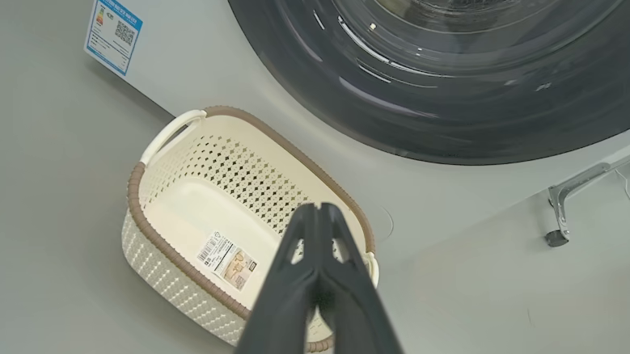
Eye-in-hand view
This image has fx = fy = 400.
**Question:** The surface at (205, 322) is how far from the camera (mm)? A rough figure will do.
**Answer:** around 447 millimeters

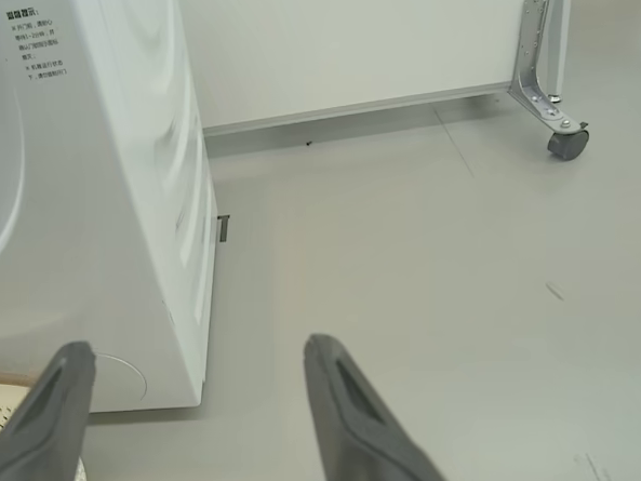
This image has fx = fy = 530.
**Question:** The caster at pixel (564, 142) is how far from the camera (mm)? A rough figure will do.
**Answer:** around 1033 millimeters

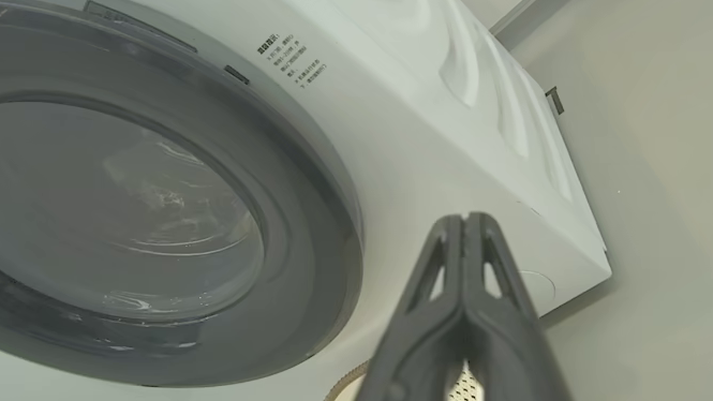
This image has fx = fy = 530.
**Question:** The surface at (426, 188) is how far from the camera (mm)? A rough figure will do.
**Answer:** around 420 millimeters

